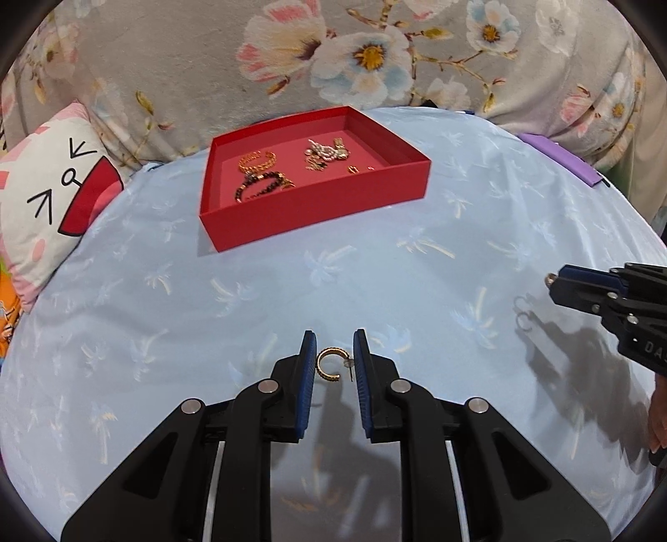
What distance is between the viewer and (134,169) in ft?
1.47

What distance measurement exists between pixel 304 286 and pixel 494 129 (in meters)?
0.55

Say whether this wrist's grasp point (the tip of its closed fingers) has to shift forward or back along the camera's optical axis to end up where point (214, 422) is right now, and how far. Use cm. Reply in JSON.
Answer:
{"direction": "back", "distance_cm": 7.1}

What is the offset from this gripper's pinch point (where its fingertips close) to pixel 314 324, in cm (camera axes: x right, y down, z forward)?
(-1.3, 0.3, 4.6)

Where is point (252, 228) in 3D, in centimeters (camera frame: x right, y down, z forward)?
(-7.7, -4.0, 23.3)

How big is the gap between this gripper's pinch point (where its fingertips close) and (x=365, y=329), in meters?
0.05

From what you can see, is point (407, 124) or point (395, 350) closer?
point (395, 350)

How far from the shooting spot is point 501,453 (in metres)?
0.04

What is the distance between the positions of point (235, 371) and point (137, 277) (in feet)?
0.58

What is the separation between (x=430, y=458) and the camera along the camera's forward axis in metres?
0.04

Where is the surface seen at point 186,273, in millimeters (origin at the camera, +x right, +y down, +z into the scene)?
(-144, 2, 222)

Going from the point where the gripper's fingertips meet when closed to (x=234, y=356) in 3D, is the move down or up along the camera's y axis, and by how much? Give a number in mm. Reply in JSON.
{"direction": "down", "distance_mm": 24}

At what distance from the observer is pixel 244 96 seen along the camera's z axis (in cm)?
41.3

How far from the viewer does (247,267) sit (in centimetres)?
22.1

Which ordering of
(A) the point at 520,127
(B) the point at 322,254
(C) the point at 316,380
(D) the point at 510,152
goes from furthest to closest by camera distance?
1. (A) the point at 520,127
2. (D) the point at 510,152
3. (B) the point at 322,254
4. (C) the point at 316,380

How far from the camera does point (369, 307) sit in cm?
18.3

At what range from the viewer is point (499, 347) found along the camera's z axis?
14.7 centimetres

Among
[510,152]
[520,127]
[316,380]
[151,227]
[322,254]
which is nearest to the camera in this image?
[316,380]

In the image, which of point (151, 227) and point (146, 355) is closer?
point (146, 355)

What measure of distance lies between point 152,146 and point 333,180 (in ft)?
1.64

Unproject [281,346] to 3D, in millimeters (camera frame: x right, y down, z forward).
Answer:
(-35, 51, 166)

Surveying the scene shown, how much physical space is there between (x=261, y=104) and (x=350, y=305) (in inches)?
18.90

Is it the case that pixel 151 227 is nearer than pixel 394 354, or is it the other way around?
pixel 394 354

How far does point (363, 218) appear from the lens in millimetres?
258

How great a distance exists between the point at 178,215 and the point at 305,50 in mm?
386

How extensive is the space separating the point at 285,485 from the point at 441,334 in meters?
0.14

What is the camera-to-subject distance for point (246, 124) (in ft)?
1.54
